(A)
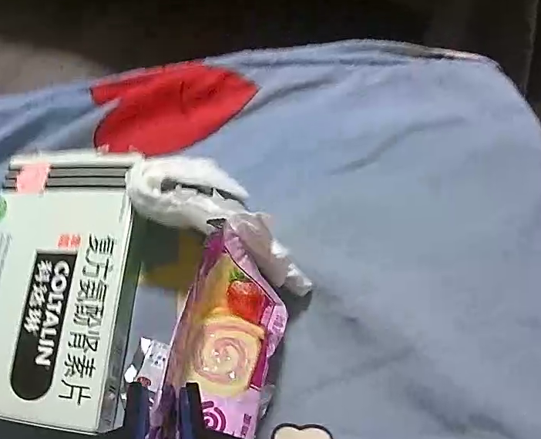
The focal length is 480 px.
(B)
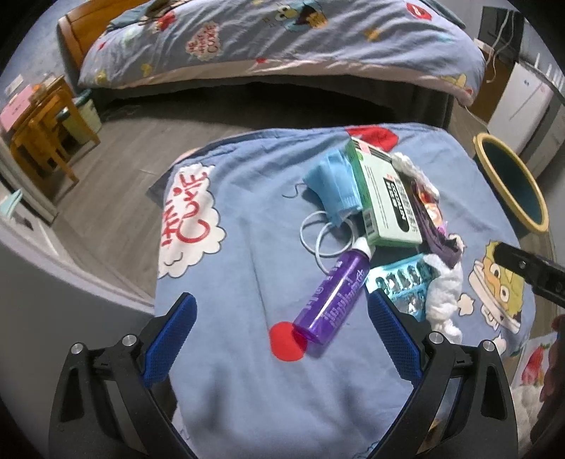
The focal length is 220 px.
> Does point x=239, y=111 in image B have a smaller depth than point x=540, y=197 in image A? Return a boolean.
false
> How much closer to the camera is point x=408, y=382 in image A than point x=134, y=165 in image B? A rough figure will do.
0.45 meters
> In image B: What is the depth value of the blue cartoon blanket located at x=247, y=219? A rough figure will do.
about 0.23 meters
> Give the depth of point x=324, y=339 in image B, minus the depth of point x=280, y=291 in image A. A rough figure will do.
-0.04 meters
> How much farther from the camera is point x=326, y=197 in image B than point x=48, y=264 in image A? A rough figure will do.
0.03 meters
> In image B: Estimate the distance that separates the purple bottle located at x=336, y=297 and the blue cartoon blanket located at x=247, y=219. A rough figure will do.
about 0.12 meters
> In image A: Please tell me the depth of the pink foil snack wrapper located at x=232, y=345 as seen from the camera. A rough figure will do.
about 0.16 meters
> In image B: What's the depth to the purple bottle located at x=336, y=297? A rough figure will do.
about 0.16 meters
